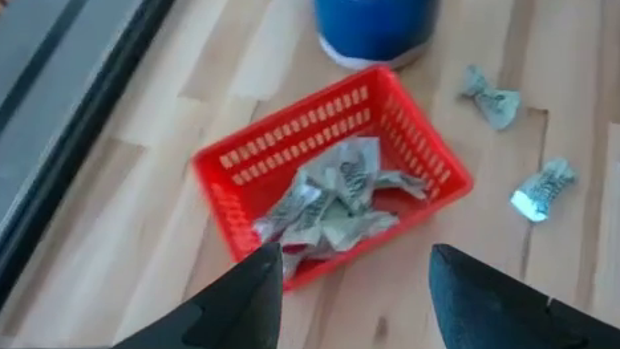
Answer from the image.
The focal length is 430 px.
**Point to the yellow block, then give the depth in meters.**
Yellow block not visible

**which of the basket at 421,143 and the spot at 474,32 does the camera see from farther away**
spot at 474,32

